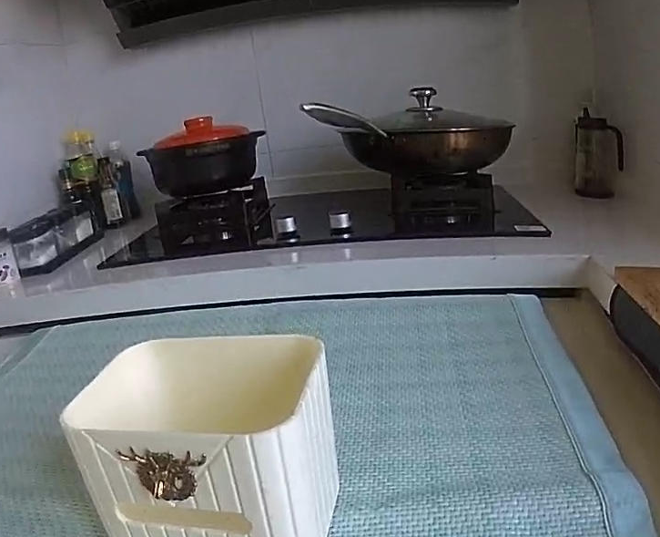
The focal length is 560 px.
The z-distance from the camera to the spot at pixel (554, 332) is 25.5 in.
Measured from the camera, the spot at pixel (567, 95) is 47.4 in away.
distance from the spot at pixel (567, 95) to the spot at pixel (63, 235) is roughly 45.4 in
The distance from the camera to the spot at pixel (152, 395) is 16.1 in.
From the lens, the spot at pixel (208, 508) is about 12.1 in away.
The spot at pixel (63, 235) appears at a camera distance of 41.6 in.
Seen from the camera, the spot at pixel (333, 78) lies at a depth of 49.7 in.
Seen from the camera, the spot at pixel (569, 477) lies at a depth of 15.6 in.
